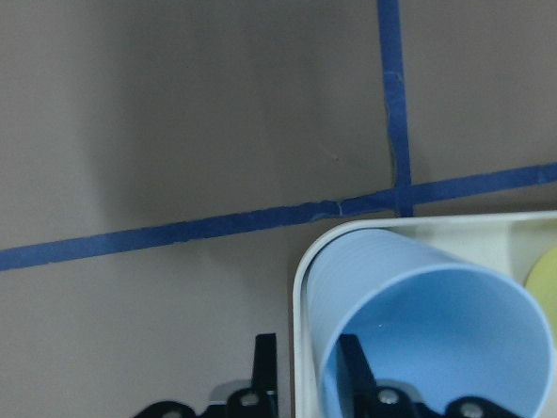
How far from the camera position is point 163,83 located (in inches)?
7.37

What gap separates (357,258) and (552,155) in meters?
0.120

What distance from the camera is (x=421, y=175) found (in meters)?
0.209

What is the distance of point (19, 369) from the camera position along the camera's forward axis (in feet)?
0.676

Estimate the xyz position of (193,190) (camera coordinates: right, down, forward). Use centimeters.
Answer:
(-3.9, -0.8, 19.8)

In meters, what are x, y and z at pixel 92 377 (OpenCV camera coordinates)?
(-0.090, 0.082, 0.211)

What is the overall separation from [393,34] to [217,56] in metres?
0.079

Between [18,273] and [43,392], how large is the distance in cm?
6.1

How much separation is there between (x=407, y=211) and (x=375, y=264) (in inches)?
2.32

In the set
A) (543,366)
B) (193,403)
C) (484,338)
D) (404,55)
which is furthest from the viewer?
(193,403)

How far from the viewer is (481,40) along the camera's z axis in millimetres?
199

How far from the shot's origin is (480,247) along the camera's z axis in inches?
8.50

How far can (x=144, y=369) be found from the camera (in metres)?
0.213

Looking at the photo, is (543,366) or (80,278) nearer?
(543,366)

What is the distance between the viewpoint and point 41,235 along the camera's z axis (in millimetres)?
195

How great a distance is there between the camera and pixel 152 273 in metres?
0.204

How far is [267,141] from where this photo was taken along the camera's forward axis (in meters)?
0.197

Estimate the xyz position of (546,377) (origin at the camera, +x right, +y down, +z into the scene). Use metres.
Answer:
(0.091, 0.057, 0.149)

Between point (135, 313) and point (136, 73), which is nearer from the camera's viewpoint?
point (136, 73)

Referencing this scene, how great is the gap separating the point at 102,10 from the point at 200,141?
0.066 m

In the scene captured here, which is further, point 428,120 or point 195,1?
point 428,120

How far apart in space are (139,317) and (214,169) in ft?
0.261

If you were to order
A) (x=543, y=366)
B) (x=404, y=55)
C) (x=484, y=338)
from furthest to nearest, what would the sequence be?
(x=404, y=55) → (x=484, y=338) → (x=543, y=366)
